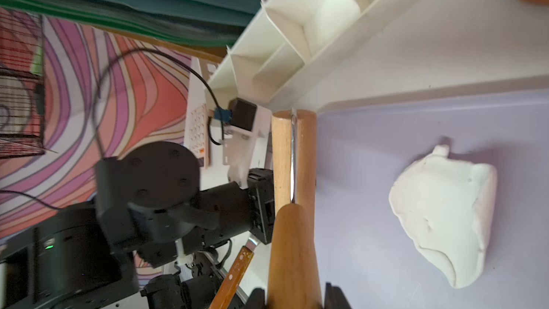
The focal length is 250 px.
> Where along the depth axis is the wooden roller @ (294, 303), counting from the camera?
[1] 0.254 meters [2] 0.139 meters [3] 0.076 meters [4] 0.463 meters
[3] 0.076 meters
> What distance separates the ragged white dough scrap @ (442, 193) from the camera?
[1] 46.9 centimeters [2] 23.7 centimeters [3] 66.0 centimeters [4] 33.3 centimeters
[2] 23.7 centimeters
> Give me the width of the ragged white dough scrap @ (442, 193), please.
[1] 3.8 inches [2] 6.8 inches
[1] 3.8 inches
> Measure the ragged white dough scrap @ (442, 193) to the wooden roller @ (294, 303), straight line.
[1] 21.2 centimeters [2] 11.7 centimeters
[1] 21.2 centimeters
